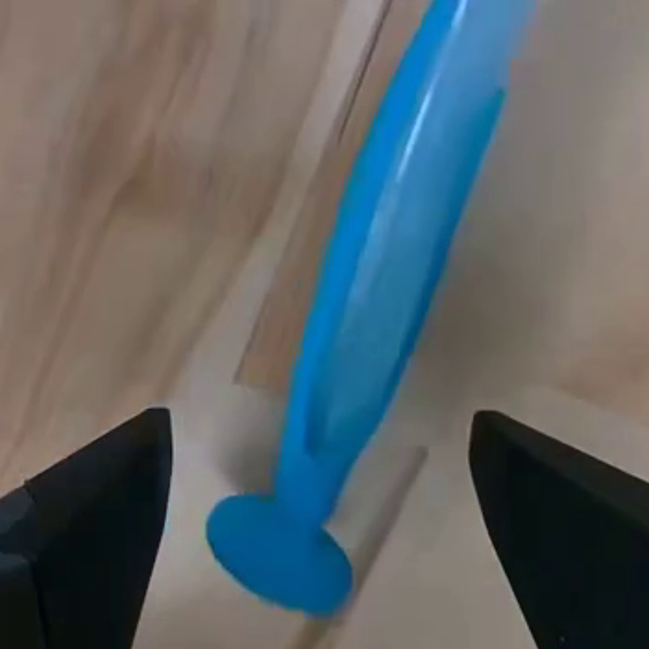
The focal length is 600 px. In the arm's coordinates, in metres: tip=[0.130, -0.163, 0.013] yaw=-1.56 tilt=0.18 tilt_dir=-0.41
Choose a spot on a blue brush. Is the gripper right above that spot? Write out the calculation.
Blue brush: at (276, 548)
Where the gripper would land: (333, 442)
Error right in the image ≈ -0.010 m
Error up in the image ≈ -0.018 m
Image right, in the arm's axes = (cos(yaw), sin(yaw)) = (cos(-1.56), sin(-1.56)) = (0.011, -1.000)
Image up, in the arm's axes = (-sin(yaw), cos(yaw)) = (1.000, 0.011)
Move = error right * image right + error up * image up = -0.010 * (0.011, -1.000) + (-0.018) * (1.000, 0.011) = (-0.018, 0.010) m
Target = tip + move = (0.130, -0.163) + (-0.018, 0.010) = (0.112, -0.153) m
Length of the move = sqrt((-0.018)^2 + 0.010^2) = 0.021 m
Lined up (within 0.02 m)? 0.021 >= 0.02, so no
